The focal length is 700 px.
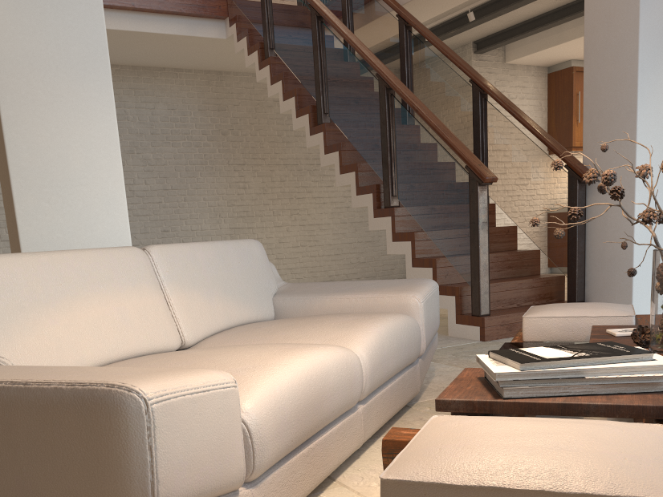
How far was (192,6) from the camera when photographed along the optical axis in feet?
25.6

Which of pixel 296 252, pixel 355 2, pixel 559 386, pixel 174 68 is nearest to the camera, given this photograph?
pixel 559 386

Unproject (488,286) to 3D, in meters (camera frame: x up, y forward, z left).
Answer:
(-0.25, 4.63, -1.03)

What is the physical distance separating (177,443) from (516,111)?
479cm

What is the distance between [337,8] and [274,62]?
1.15 meters

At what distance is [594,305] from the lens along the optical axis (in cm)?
272

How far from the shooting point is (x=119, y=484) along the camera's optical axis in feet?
3.93

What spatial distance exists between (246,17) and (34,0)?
16.0ft

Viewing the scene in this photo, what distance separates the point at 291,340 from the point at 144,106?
728cm

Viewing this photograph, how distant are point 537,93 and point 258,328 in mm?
8375

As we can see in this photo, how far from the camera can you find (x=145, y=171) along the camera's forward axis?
9027mm

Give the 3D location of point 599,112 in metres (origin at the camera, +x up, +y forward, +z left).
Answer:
(0.90, 4.95, -1.82)

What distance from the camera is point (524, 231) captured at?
18.1 ft

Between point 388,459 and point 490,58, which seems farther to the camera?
point 490,58

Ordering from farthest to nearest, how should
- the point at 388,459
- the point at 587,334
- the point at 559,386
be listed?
the point at 587,334 → the point at 388,459 → the point at 559,386

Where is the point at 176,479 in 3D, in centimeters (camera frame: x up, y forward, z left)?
(-43, 125, 29)

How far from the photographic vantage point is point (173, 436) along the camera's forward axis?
4.13ft

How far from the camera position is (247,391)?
1.61 meters

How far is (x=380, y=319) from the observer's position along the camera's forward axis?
260cm

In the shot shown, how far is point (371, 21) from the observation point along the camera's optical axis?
7287 mm

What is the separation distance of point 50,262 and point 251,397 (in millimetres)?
845

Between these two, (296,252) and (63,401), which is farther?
(296,252)

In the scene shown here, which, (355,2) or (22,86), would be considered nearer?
(22,86)
